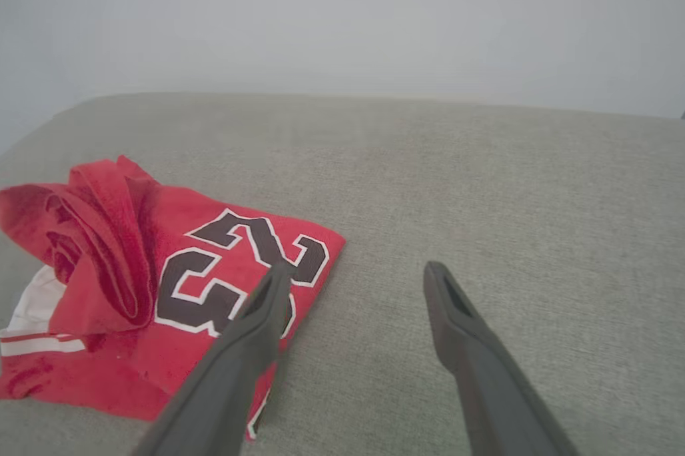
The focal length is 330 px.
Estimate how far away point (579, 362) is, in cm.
17.5
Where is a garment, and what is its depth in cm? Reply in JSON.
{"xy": [133, 298], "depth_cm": 17.0}
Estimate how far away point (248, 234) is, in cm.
20.7
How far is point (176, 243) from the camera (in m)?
0.189
